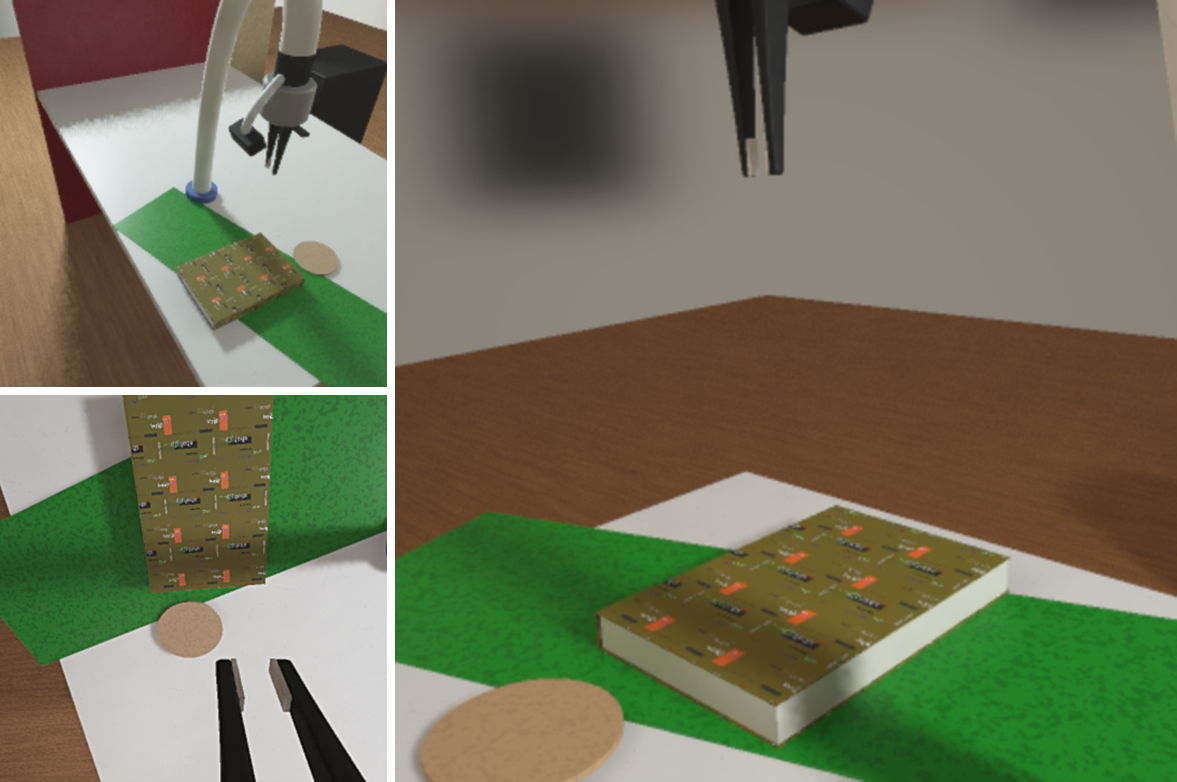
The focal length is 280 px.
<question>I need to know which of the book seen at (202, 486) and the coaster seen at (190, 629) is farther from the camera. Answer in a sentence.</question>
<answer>Of the book seen at (202, 486) and the coaster seen at (190, 629), the one with the larger depth is the coaster.</answer>
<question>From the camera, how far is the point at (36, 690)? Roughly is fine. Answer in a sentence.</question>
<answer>In this image, the depth of the point at (36, 690) is roughly 143 centimetres.</answer>
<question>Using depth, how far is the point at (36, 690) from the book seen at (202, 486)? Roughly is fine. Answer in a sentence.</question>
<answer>Between the point at (36, 690) and the book seen at (202, 486), the distance is 152 centimetres.</answer>
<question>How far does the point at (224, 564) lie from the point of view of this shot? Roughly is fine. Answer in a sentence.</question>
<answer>The camera's distance to the point at (224, 564) comes out to 37 centimetres.</answer>
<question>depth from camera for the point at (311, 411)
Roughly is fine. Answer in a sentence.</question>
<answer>The distance between the lens and the point at (311, 411) is 32 centimetres.</answer>
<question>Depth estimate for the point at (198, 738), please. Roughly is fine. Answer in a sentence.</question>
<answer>The distance from the camera to the point at (198, 738) is 55 centimetres.</answer>
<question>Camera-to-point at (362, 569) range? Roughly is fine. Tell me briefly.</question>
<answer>The point at (362, 569) sits 41 centimetres from the camera.</answer>
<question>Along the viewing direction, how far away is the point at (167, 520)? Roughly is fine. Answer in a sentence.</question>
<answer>The point at (167, 520) has a depth from the camera of 34 centimetres.</answer>
